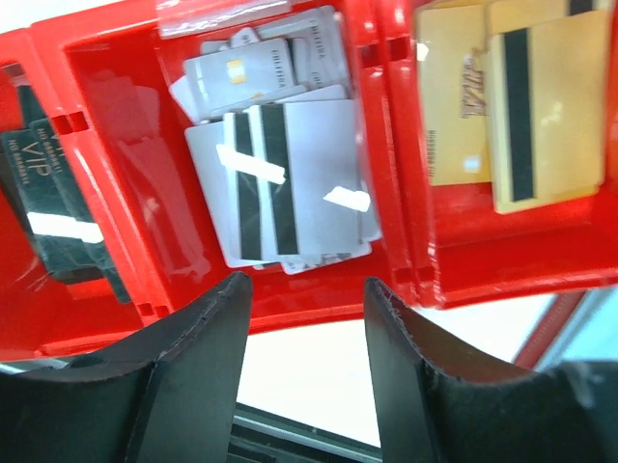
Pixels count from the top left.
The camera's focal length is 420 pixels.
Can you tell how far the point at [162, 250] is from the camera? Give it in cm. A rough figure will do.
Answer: approx. 20 centimetres
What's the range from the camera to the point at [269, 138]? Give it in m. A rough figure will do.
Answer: approx. 0.22 metres
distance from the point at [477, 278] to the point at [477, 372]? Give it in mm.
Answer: approx. 169 millimetres
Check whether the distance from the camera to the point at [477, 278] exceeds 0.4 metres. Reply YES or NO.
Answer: NO
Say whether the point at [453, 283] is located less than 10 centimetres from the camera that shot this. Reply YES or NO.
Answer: NO
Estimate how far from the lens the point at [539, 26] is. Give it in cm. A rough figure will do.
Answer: approx. 19 centimetres
